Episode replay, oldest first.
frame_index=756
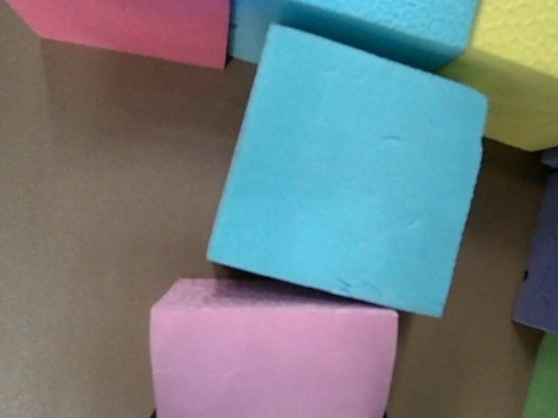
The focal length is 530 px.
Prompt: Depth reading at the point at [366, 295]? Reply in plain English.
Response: I'd say 12.8 centimeters.

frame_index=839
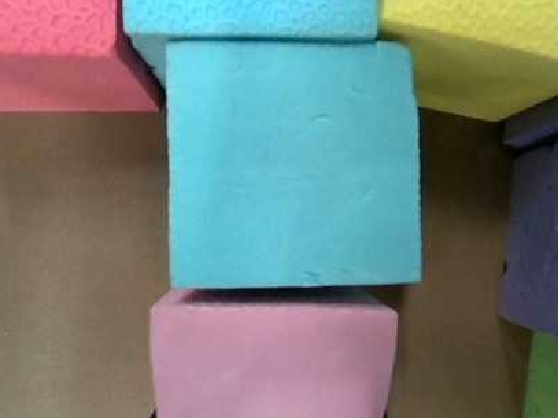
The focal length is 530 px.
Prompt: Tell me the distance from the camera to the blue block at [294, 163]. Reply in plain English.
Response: About 12.6 centimeters from the camera.

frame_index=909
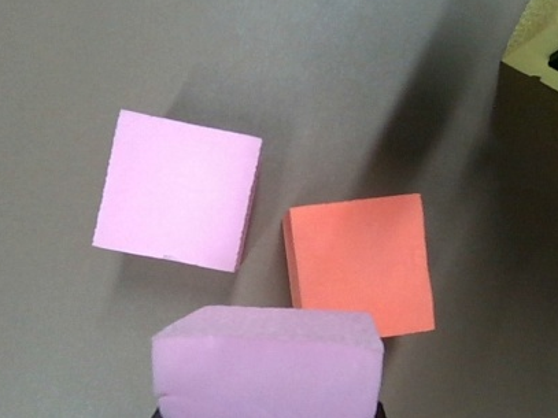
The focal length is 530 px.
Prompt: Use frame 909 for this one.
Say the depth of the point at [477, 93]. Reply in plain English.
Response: Its depth is about 30.0 centimeters.

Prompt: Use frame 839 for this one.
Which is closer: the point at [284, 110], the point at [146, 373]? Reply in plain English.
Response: That would be the point at [284, 110].

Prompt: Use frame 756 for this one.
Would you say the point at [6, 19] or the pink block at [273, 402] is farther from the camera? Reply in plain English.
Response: The point at [6, 19].

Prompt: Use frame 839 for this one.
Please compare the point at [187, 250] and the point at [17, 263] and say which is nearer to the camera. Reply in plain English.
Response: Looks like the point at [187, 250].

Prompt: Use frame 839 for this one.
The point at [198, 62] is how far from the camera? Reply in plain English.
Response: About 12.6 centimeters from the camera.

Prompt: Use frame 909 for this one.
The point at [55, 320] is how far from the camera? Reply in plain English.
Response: Around 28.4 centimeters.

